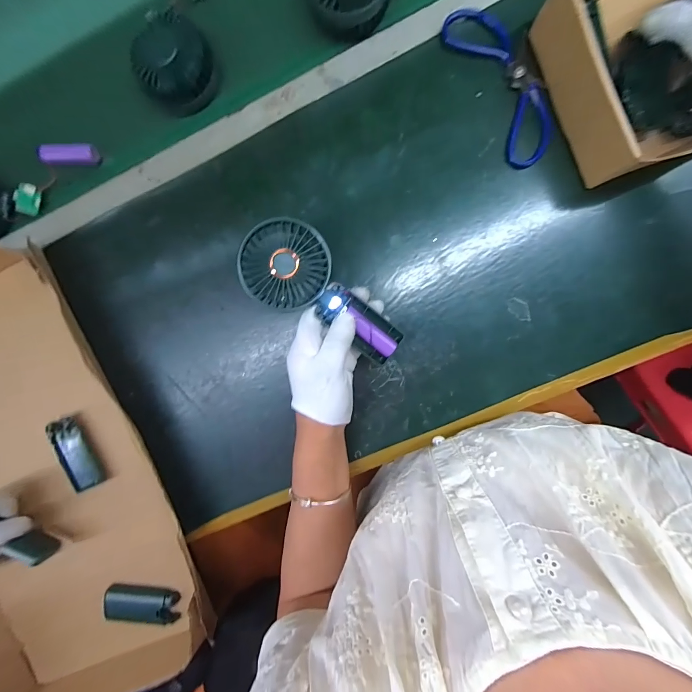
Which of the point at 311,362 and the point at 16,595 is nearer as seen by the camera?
the point at 311,362

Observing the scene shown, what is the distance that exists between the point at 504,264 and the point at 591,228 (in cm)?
9.7

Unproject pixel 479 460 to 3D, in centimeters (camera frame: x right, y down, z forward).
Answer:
(10.9, 9.3, 28.6)

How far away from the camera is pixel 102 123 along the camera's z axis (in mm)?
521

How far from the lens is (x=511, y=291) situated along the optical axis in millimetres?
385

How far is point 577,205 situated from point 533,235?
5.2 cm

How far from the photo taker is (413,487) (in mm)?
296

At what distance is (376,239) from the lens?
0.392 meters

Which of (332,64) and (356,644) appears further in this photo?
(332,64)

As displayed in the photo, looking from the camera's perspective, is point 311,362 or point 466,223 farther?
point 466,223

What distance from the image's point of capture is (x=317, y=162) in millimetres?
392

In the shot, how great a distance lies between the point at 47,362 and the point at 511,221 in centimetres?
77.5

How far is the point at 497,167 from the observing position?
14.86 inches

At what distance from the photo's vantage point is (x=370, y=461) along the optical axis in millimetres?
416

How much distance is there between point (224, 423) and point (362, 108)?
39.2 cm

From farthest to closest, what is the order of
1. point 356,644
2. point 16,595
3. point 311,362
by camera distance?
point 16,595, point 311,362, point 356,644

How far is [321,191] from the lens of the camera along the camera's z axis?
398mm

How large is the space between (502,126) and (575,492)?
359mm

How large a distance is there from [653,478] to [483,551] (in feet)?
0.379

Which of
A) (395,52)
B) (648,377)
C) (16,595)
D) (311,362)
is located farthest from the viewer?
(648,377)

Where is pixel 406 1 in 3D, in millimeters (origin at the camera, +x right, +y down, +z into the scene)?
(66, -375, 383)

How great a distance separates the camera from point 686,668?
15.2 cm

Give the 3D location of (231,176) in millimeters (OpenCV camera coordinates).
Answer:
(-132, -196, 406)
